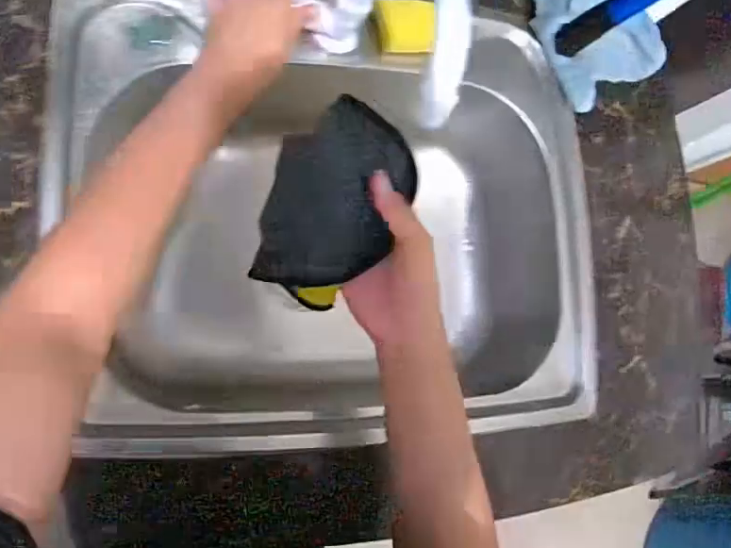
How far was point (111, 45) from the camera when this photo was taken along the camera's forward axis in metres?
0.450

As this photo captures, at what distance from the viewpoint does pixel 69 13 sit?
0.434 m

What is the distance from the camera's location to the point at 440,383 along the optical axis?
0.383m

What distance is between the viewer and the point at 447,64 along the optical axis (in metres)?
0.294

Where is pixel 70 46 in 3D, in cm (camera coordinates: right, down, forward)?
(-24.8, -20.5, 43.1)

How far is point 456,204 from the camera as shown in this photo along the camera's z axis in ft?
2.292

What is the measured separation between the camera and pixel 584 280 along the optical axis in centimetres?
59.1

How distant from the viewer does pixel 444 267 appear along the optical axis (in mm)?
716

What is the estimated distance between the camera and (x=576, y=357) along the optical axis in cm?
58.0

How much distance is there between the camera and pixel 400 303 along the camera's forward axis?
1.271 ft
